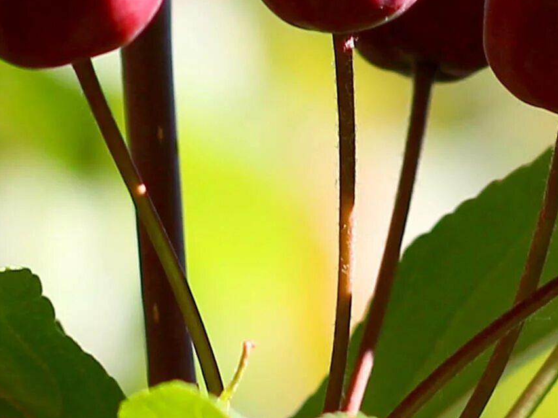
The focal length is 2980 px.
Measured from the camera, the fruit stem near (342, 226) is twenty centimetres away.
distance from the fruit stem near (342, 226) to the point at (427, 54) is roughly three centimetres
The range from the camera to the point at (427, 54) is twenty-three centimetres.
